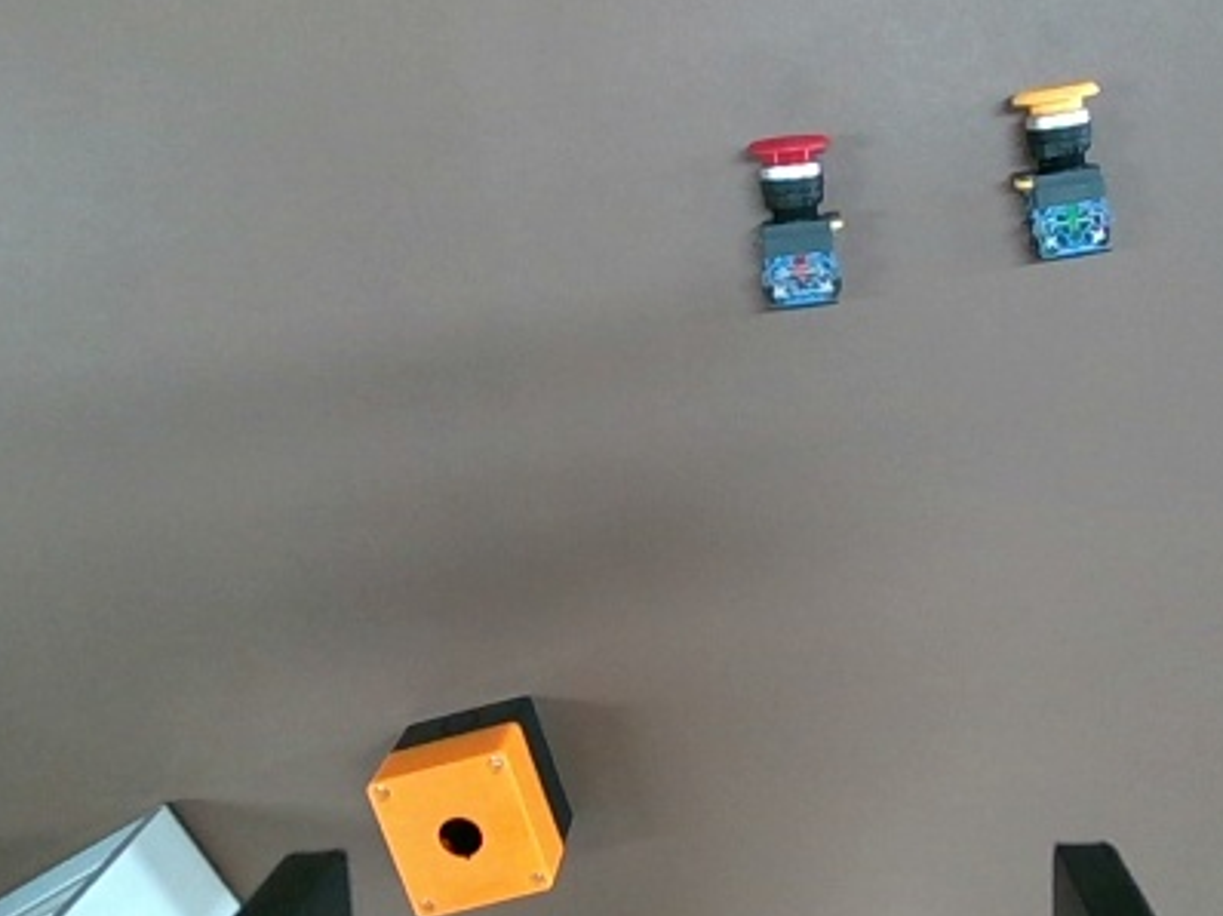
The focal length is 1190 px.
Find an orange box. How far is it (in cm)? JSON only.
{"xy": [471, 806], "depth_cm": 57.3}
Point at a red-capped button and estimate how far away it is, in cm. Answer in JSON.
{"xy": [797, 146], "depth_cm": 53.6}
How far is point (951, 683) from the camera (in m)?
0.624
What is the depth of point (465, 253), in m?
0.575
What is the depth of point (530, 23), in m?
0.550
